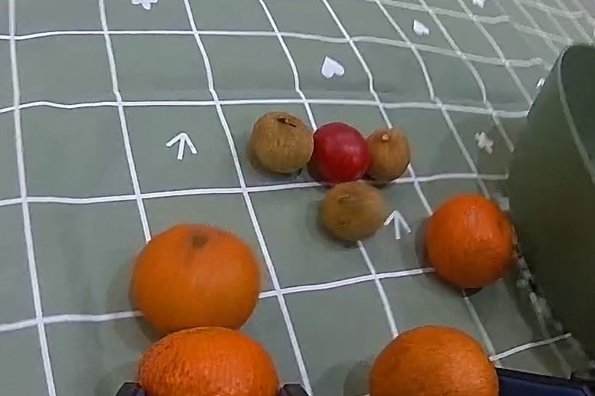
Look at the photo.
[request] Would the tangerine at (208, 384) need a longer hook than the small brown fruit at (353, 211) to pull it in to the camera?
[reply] No
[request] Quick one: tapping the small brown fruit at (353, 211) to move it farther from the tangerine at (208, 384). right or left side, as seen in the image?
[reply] Left
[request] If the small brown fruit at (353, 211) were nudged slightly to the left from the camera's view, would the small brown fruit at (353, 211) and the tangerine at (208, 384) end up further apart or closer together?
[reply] Closer together
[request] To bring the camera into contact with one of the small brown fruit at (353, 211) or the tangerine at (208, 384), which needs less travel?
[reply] The tangerine
